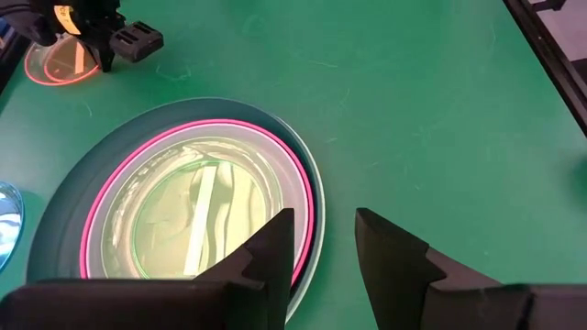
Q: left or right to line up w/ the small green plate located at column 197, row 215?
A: left
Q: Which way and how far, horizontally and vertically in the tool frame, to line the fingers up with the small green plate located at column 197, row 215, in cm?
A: 9.9 to the left, then 7.6 down
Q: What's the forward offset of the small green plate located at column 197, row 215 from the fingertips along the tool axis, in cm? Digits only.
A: 13.9
